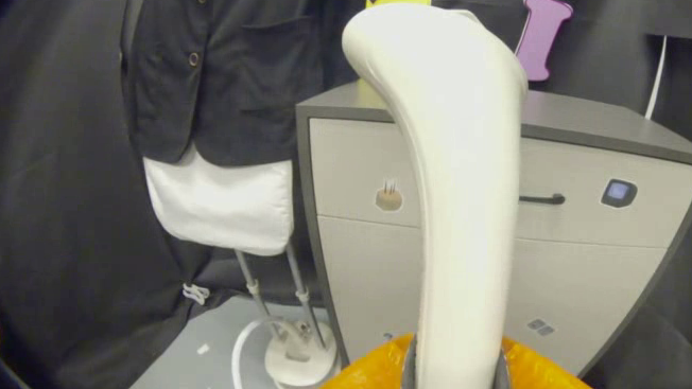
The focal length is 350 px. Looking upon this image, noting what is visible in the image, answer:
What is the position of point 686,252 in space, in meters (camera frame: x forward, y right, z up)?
(0.543, 0.826, -0.166)

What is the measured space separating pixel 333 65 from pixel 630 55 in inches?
33.11

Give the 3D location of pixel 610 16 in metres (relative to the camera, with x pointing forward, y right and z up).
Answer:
(0.646, 0.680, 0.614)

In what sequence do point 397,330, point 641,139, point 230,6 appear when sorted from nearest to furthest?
point 641,139
point 230,6
point 397,330

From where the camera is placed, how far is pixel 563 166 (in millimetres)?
338

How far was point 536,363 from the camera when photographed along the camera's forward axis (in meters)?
0.096

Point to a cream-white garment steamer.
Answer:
(451,175)

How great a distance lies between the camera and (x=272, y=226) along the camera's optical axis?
571 mm

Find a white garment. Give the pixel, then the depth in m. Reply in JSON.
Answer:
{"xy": [218, 201], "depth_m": 0.581}

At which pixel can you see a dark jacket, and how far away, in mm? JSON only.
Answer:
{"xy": [249, 16], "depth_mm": 457}

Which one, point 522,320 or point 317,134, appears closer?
point 317,134

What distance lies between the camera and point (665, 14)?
1.624 ft

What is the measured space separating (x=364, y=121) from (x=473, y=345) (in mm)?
326

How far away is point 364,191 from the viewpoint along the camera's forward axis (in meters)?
0.440

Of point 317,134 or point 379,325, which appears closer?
point 317,134

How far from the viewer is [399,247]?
0.474 m

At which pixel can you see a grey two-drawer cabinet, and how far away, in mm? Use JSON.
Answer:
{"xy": [600, 207], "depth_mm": 345}

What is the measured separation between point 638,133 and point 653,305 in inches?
28.43

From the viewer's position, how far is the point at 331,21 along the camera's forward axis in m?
0.471

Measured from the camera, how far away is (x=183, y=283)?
156.4 cm

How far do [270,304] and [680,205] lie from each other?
143.7 cm
